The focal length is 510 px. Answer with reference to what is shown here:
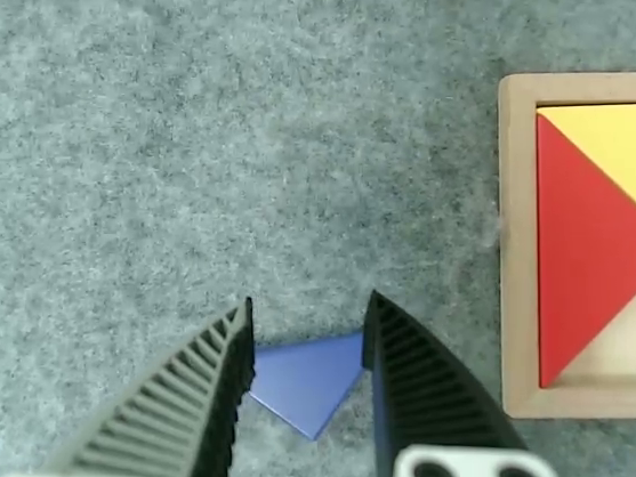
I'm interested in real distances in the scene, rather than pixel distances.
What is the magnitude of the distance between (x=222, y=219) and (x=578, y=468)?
0.504 feet

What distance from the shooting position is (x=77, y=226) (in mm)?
187

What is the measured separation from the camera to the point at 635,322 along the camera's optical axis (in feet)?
0.59

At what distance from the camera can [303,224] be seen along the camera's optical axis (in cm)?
18.3

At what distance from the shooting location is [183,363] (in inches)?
3.90

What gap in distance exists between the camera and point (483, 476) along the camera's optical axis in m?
0.07

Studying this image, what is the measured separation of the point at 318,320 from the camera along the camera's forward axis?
18.4 cm

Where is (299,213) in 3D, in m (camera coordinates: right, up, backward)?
(-0.006, 0.009, -0.183)

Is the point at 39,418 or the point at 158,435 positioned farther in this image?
the point at 39,418

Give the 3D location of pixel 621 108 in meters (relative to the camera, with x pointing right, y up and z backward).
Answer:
(0.101, 0.043, -0.174)

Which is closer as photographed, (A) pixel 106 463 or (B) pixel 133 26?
(A) pixel 106 463

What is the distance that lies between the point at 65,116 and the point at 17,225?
0.142 feet

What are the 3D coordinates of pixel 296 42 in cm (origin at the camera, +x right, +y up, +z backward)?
(-0.8, 6.8, -18.0)

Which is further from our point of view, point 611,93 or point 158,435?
point 611,93

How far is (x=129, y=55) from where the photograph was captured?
183mm

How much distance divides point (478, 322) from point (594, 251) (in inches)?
1.76

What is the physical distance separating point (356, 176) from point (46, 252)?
0.12m

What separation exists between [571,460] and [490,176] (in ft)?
0.34

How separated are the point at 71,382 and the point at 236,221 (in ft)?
0.28

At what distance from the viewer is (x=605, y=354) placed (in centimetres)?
18.0

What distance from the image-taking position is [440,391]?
0.317ft
